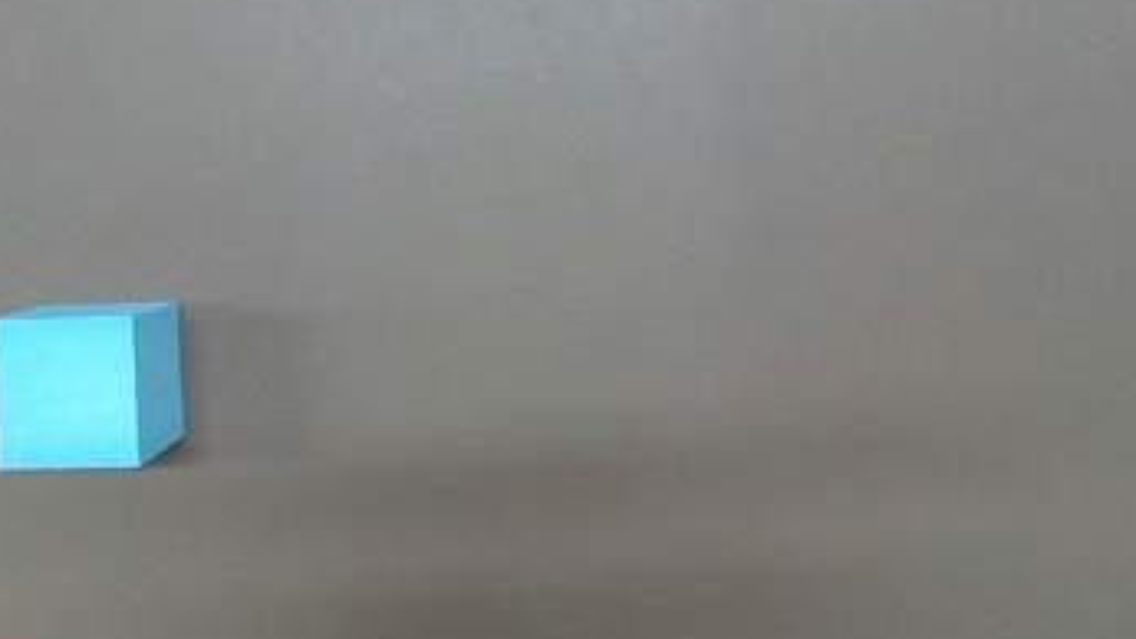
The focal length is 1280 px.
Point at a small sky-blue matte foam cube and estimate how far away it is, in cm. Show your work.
Position in the image: (83, 373)
Edges: (82, 308), (89, 466)
Apparent size = sqrt((89 - 82)^2 + (466 - 308)^2) = 158 px
Actual size ≈ 6.4 cm
Depth = focal length * actual size / apparent size = 1280 * 6.4 / 158 = 51.8 cm
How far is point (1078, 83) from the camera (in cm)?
53.2
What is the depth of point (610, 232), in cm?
54.6
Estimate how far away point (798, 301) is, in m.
0.548
